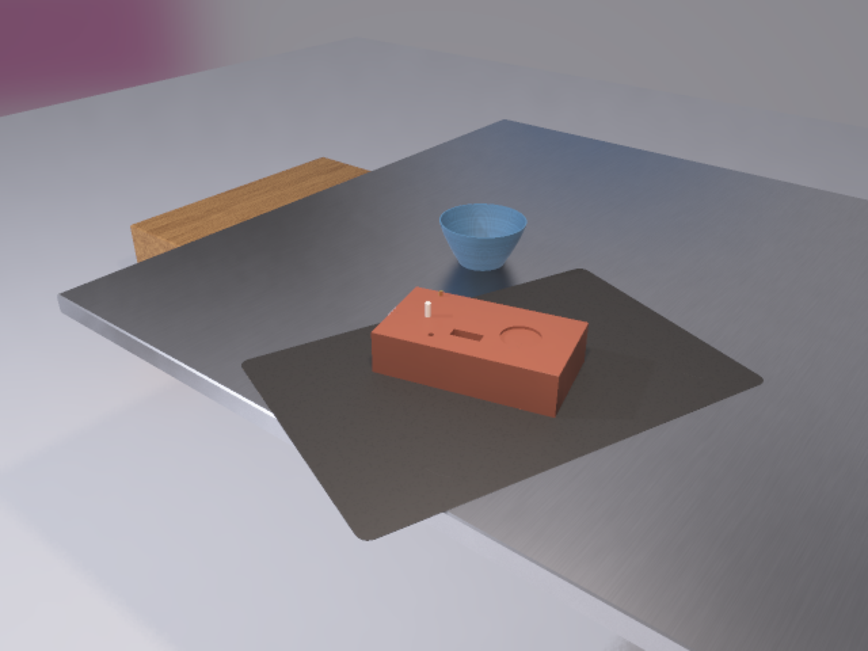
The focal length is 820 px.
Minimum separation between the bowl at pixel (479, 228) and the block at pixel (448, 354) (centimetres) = 14.1 cm
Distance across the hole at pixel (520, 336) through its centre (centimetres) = 4.6 cm
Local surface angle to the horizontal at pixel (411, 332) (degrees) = 1 deg
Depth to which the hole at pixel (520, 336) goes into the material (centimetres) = 0.4 cm
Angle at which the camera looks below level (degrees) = 30 deg
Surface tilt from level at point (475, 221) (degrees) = 66 deg
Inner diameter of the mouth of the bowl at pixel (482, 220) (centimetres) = 11.8 cm
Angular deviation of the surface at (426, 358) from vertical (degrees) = 0 deg
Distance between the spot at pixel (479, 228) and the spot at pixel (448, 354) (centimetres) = 37.6 cm
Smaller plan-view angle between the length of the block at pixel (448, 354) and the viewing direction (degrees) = 66 deg
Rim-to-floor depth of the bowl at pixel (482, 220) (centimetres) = 5.7 cm
